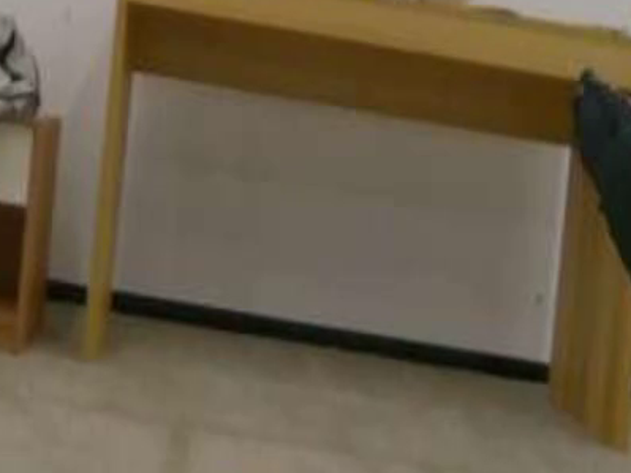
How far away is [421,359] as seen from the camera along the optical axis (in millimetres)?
2435

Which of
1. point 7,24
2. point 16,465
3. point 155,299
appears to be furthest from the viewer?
point 155,299

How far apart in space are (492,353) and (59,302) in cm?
131.2

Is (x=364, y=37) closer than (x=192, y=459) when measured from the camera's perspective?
No

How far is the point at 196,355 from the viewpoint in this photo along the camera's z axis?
2.092 m

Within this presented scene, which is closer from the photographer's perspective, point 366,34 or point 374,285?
point 366,34

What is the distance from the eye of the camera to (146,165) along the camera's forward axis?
7.557ft

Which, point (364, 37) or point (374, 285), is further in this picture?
point (374, 285)

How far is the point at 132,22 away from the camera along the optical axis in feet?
6.522

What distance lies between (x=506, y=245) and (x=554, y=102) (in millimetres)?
360

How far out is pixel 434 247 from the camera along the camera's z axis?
242.7 centimetres

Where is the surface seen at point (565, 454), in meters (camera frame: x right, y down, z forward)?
(0.571, 0.374, 1.950)

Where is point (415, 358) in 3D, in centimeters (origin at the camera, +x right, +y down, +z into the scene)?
(28.8, 26.7, 242.9)

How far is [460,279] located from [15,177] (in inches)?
52.95

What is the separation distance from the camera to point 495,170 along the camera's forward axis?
2.435m

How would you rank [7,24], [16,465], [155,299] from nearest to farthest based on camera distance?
[16,465] < [7,24] < [155,299]

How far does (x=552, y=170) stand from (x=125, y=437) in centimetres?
149.7

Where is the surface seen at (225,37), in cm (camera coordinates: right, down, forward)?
(-25.8, -42.6, 214.9)

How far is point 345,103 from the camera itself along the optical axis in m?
2.266

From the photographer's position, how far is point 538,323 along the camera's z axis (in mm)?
2476

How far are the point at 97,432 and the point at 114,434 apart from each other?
36 mm

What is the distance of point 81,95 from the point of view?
7.392 feet

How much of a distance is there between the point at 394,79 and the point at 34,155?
1032mm
